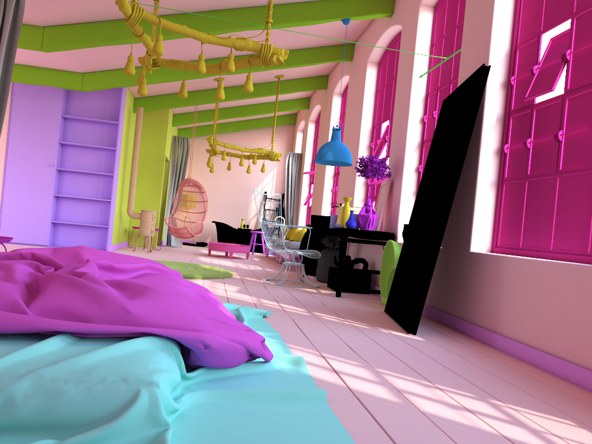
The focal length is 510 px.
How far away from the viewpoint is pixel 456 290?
4581 millimetres

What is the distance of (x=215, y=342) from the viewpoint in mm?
2261

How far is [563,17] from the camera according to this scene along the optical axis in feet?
12.5

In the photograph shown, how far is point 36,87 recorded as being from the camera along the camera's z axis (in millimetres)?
8953

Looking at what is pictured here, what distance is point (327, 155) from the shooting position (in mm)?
6829

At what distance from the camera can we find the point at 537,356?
337 centimetres

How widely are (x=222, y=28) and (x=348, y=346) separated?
489 cm

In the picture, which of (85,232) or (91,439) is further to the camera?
(85,232)

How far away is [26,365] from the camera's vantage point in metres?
1.72

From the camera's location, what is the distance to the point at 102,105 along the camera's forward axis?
938cm

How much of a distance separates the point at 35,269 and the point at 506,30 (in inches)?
162

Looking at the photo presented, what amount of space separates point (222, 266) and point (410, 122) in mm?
4074

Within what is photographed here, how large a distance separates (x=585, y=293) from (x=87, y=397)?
2.76 m

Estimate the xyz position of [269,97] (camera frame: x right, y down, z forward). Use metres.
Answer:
(-0.65, -3.14, 12.35)

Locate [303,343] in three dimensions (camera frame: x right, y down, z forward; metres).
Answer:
(0.05, 0.77, 3.41)

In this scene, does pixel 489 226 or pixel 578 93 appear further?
pixel 489 226

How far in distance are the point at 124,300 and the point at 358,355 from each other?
1636mm

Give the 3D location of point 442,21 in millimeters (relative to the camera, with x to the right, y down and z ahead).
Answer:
(1711, -2414, 5985)

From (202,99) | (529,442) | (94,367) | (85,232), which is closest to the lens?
(94,367)

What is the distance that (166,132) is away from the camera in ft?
37.7

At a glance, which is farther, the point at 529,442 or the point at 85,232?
the point at 85,232

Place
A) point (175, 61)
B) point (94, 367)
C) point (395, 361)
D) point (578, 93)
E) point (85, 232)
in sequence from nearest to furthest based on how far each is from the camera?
1. point (94, 367)
2. point (395, 361)
3. point (578, 93)
4. point (175, 61)
5. point (85, 232)

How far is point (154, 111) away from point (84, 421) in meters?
10.6
